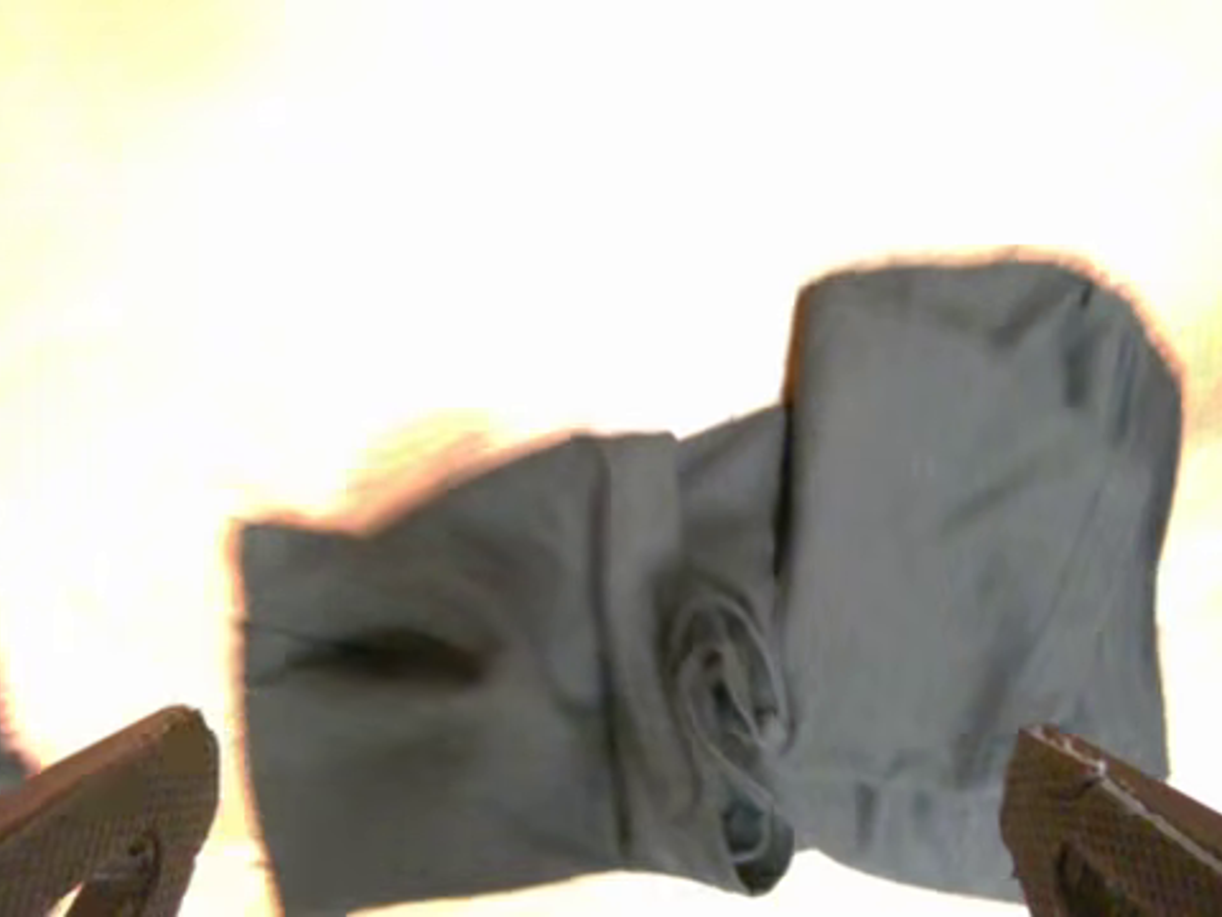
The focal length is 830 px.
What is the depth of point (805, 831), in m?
0.328
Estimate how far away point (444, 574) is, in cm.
31.6
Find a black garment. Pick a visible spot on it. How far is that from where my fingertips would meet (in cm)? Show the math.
Where the fingertips would meet: at (605, 753), depth ≈ 9.5 cm
Black garment: at (688, 658), depth ≈ 27.9 cm
Forward = object depth - fingertip depth = 27.9 - 9.5 = 18.4 cm
Right of the fingertips ≈ 2.6 cm
Down from the fingertips ≈ 3.3 cm
Straight-line distance = √(forward² + right² + down²) = √(18.4² + 2.6² + 3.3²) = 18.9 cm
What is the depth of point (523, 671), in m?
0.308
